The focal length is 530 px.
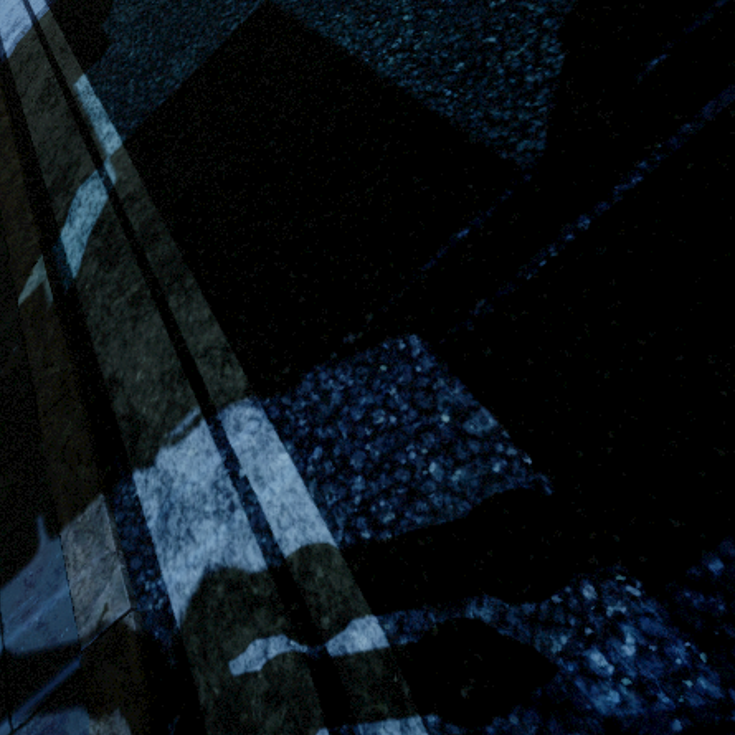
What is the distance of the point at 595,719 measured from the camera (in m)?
1.28

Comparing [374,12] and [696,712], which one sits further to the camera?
[374,12]

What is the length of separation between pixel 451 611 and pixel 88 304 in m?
2.65

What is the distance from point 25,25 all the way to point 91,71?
7.89 ft

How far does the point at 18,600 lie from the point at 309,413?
1608 mm

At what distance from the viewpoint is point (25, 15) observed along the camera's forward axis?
19.3ft

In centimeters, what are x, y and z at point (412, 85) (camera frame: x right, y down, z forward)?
(21, -132, 245)

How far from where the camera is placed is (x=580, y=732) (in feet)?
4.23

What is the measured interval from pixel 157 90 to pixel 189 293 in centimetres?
195

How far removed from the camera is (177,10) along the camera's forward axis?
402 centimetres

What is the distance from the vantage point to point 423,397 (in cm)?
182

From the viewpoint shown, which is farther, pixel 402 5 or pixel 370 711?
pixel 402 5

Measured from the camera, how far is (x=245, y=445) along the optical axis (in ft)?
6.90

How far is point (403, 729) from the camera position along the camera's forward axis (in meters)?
1.47

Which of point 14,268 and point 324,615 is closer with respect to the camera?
point 324,615

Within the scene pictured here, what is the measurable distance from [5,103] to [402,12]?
4350 mm

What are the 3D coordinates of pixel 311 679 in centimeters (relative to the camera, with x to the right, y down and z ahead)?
(-17, 95, 164)

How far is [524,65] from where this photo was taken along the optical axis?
85.6 inches

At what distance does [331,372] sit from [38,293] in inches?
91.4

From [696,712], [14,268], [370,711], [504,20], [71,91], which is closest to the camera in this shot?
[696,712]

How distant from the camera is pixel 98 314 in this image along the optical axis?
2975mm

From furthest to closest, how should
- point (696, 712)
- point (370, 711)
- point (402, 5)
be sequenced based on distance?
point (402, 5) → point (370, 711) → point (696, 712)

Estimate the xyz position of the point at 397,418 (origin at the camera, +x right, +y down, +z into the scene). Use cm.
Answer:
(10, 18, 183)
